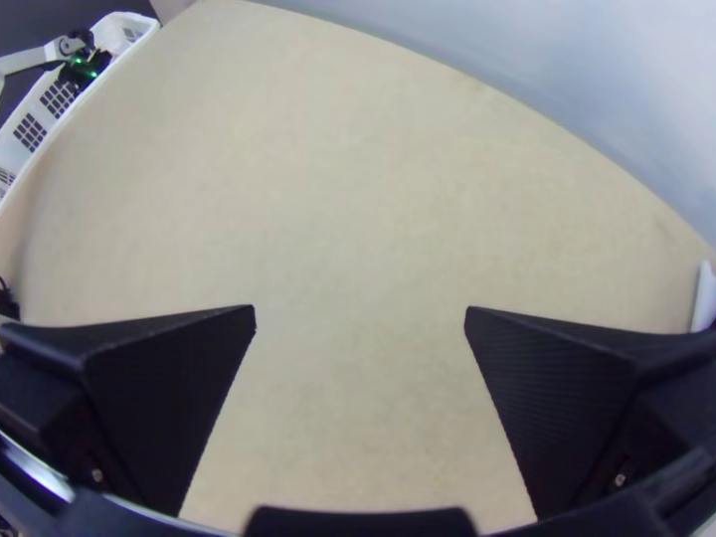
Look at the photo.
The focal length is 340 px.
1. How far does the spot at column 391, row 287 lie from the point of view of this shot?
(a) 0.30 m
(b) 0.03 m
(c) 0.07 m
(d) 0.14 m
a
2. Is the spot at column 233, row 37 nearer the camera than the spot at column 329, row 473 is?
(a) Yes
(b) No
b
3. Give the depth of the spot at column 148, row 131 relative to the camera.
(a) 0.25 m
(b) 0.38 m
b
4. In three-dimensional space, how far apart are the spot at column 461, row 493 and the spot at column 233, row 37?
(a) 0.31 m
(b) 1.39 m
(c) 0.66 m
c
